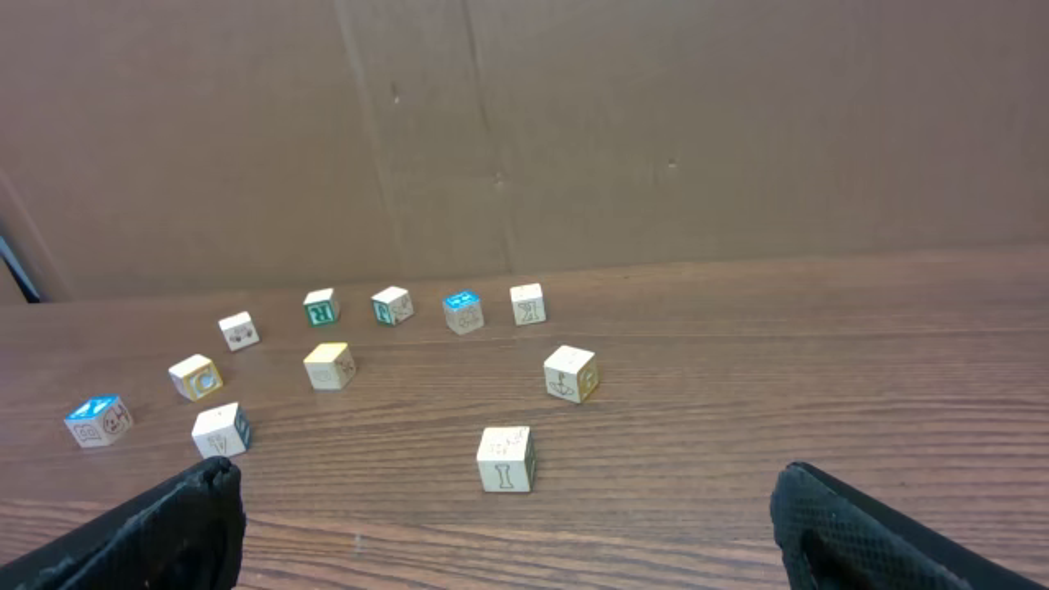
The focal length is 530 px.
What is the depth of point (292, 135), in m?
0.646
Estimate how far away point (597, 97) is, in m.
0.556
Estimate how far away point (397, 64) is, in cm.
58.2
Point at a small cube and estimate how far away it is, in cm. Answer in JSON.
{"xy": [100, 420], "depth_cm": 44.9}
